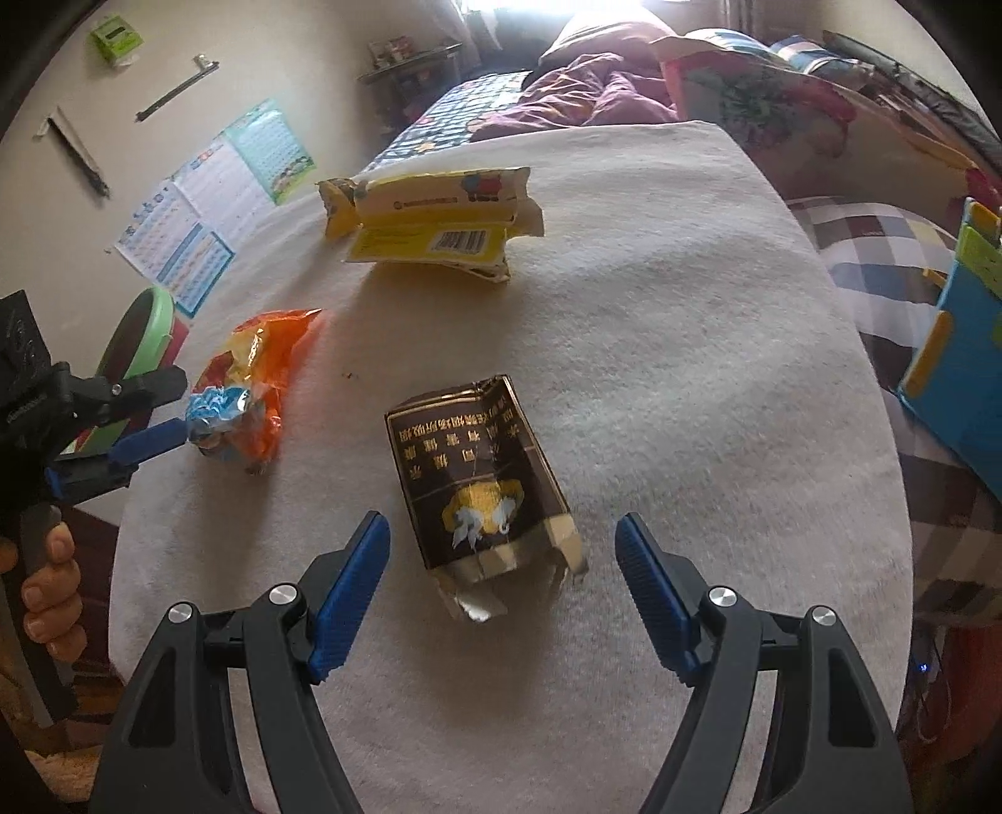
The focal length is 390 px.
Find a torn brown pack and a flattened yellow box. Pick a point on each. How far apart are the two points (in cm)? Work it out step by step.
Torn brown pack: at (470, 458), depth ~ 13.5 cm
Flattened yellow box: at (433, 226), depth ~ 19.6 cm
Difference across the image ~ 12.7 cm
Depth difference = 19.6 - 13.5 = 6.1 cm
Distance = sqrt(difference across the image**2 + depth difference**2) = sqrt(12.7**2 + 6.1**2) = 14.1 cm
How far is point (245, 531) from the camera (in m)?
0.17
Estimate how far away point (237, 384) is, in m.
0.16
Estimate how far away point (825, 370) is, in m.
0.13
